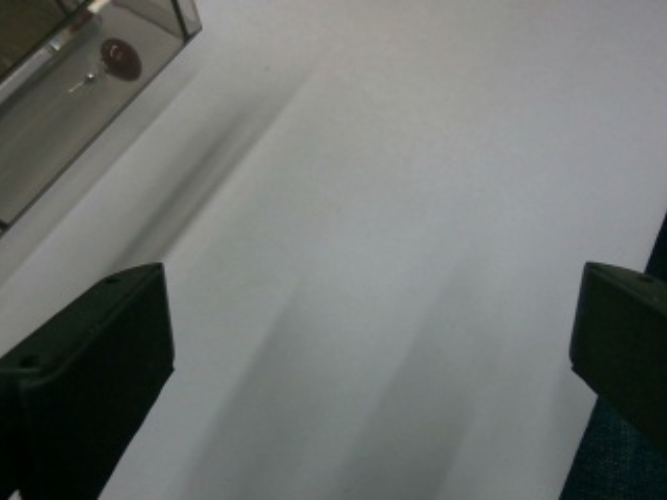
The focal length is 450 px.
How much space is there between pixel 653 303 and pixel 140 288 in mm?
82

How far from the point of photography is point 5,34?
0.15 metres

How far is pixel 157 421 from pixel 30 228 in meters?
0.08

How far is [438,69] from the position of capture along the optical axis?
17.0 centimetres

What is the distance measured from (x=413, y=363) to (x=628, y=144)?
0.11 metres

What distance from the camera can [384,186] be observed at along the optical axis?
150 millimetres

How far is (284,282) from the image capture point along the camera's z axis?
138 millimetres

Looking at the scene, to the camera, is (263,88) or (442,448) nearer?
(442,448)

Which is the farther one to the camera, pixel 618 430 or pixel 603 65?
pixel 603 65

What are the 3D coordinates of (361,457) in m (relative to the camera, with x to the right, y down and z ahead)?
(0.007, 0.054, 0.117)

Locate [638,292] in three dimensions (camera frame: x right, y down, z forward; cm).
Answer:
(5.0, 0.7, 7.3)

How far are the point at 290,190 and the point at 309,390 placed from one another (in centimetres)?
6.5

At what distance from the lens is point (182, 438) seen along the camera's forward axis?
0.12 metres

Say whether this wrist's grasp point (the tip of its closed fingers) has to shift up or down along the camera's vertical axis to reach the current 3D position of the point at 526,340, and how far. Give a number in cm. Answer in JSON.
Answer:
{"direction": "down", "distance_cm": 1.8}

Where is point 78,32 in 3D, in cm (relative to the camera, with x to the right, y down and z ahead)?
(-5.9, -5.1, 10.4)

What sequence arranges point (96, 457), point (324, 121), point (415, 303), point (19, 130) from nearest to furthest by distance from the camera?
1. point (96, 457)
2. point (19, 130)
3. point (415, 303)
4. point (324, 121)

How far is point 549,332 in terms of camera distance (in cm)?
12.8

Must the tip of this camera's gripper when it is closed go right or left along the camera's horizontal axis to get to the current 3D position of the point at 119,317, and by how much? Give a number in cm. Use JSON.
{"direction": "left", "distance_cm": 4.3}

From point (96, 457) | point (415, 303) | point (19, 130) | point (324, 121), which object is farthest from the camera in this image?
point (324, 121)

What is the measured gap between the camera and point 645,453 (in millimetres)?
115

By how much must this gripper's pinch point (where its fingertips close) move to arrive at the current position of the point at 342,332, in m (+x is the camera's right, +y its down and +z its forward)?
(-0.007, 0.016, 0.017)

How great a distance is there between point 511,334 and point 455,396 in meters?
0.03

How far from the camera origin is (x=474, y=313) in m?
0.13

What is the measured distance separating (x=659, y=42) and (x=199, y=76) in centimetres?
17.7

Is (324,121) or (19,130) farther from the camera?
(324,121)

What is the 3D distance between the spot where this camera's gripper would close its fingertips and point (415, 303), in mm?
26

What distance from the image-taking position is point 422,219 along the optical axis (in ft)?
0.47
